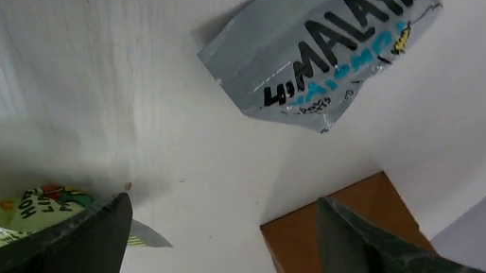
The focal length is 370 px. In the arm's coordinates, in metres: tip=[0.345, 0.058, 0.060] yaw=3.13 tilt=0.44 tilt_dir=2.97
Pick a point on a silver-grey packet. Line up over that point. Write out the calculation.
Silver-grey packet: at (293, 58)
Where the gripper would land: (185, 127)
Error right in the image ≈ 0.043 m
Error up in the image ≈ 0.037 m
Image right, in the arm's axes = (cos(yaw), sin(yaw)) = (cos(3.13), sin(3.13)) = (-1.000, 0.012)
Image up, in the arm's axes = (-sin(yaw), cos(yaw)) = (-0.012, -1.000)
Move = error right × image right + error up × image up = 0.043 × (-1.000, 0.012) + 0.037 × (-0.012, -1.000) = (-0.043, -0.036) m
New position = tip + move = (0.345, 0.058) + (-0.043, -0.036) = (0.302, 0.022) m
Distance to move = √((-0.043)² + (-0.036)²) = 0.056 m
Lined up before the move (within 0.02 m)? 0.056 ≥ 0.02, so no
